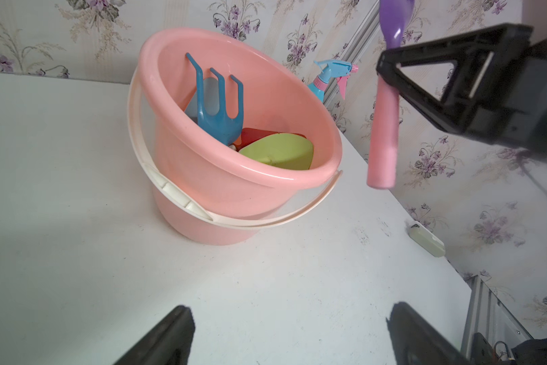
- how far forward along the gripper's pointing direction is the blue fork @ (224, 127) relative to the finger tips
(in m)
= 0.218
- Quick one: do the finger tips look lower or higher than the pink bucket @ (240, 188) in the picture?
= lower
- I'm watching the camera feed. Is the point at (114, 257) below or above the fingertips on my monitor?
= above
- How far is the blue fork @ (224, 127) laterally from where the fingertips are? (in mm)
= left 85
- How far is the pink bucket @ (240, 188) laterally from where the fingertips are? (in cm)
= left 4.5
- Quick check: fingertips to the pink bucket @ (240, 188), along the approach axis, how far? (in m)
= 0.110
